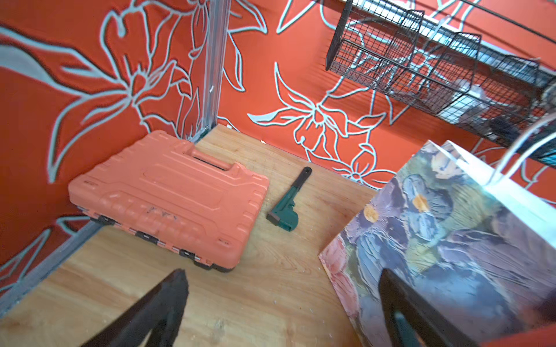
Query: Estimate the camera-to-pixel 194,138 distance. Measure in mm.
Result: 560 millimetres
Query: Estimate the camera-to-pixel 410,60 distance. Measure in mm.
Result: 409 millimetres
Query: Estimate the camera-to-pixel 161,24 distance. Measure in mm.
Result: 326 millimetres
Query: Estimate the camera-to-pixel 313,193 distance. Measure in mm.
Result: 511 millimetres
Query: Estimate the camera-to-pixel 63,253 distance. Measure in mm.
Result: 273 millimetres
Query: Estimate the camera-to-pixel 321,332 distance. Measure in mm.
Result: 291 millimetres
